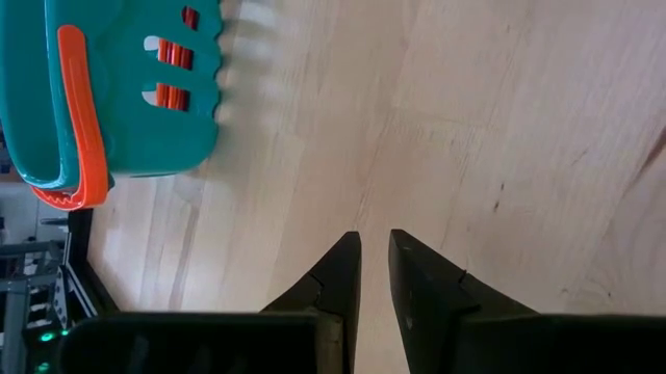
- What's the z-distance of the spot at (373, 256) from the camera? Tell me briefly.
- Approximately 6.5 inches.
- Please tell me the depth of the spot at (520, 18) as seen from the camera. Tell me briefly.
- I'd say 4.9 inches.
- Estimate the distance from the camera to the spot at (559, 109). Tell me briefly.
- It's about 4.6 inches away.
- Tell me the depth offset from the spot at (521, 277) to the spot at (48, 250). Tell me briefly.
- By about 117.4 inches.
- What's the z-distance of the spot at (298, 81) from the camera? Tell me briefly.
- Maybe 7.8 inches.
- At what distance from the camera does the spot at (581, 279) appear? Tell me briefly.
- Roughly 4.5 inches from the viewpoint.
